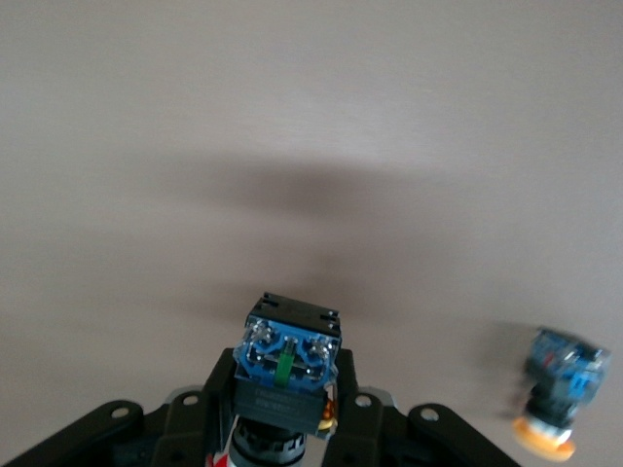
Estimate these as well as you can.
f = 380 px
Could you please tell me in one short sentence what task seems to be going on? The gripper seems to be picking up or moving push-button switches on a plain surface.
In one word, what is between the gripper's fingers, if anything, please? Switch
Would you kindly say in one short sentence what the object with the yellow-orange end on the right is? It appears to be a push-button switch with a blue, see-through contact block.
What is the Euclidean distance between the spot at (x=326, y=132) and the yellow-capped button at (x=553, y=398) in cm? 23.8cm
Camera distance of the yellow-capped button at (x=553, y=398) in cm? 25.6cm
